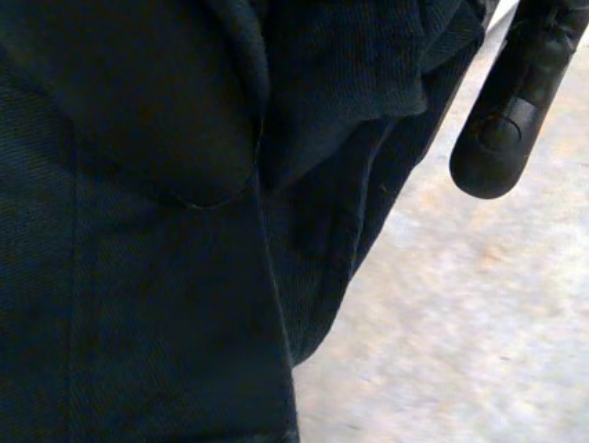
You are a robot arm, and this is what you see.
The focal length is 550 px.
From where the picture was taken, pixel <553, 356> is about 65 centimetres away.
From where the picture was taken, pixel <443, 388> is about 71 centimetres away.
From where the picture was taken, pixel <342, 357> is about 83 centimetres away.
